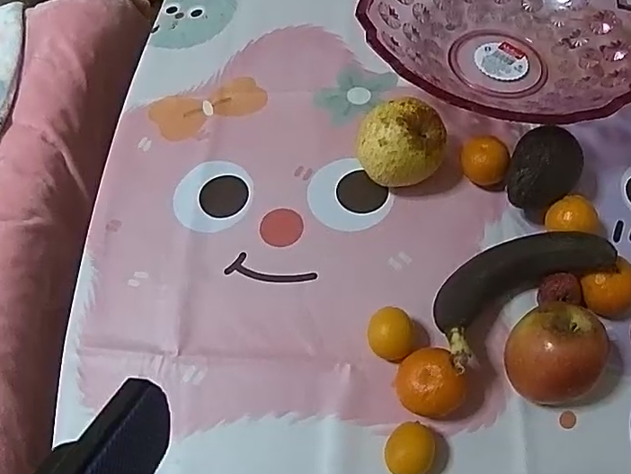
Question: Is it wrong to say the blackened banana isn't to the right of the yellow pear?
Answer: yes

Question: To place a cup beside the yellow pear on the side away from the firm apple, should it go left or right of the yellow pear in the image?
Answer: left

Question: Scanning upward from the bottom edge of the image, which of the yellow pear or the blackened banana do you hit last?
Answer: the yellow pear

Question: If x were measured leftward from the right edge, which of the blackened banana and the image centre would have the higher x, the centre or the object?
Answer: the centre

